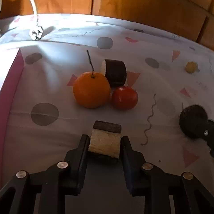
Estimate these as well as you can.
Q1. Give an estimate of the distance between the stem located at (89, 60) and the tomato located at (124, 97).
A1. approximately 10.1 centimeters

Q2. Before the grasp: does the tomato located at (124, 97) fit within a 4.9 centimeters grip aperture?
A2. yes

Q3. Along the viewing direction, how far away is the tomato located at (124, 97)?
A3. approximately 14.7 centimeters

